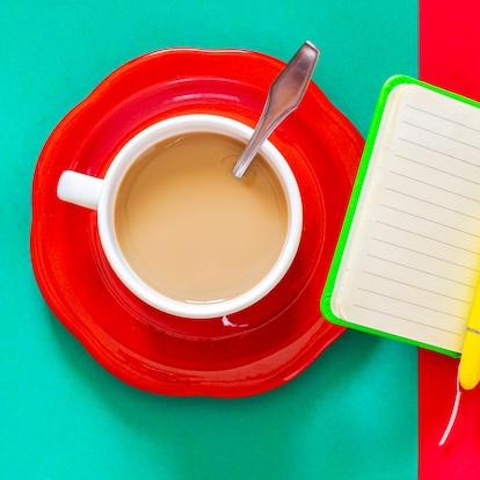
(1) Distance from camera to the red saucer at x=145, y=327: does it exceed 41 inches?
A) No B) Yes
Solution: A
(2) Find the real distance, not the image one, between the white coffee cup at x=111, y=186 and the metal spoon at x=281, y=101.
A) 3 inches B) 2 inches
Solution: A
(3) What's the distance between the spot at x=437, y=157 and the open notebook at x=453, y=219?
A) 1 inch B) 2 inches
Solution: A
(4) I'd like the distance from the camera to the white coffee cup at x=111, y=186.
A) 17 inches B) 29 inches
Solution: A
(5) How far is the green notebook cover at x=360, y=201 from me, looking through this camera?
A) 18 inches B) 10 inches C) 34 inches
Solution: A
(6) What depth does the camera see the metal spoon at x=281, y=101 at?
A) 31 inches B) 18 inches C) 96 inches D) 55 inches
Solution: B
